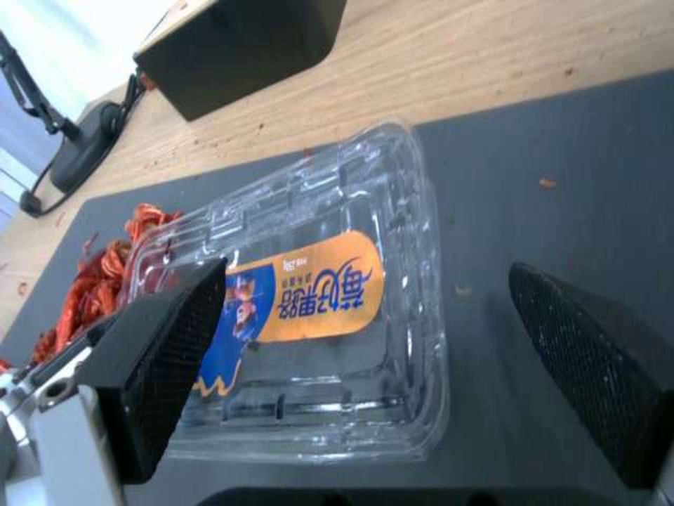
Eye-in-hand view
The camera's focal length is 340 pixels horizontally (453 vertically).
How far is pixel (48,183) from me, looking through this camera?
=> 64.0 centimeters.
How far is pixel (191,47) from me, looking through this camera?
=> 35.0 centimeters.
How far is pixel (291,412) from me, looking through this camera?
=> 17.7 centimeters.
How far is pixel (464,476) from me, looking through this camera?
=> 13.5 centimeters.
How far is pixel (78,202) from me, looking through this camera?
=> 52.2 centimeters.
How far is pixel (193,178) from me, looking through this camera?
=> 36.0 centimeters.
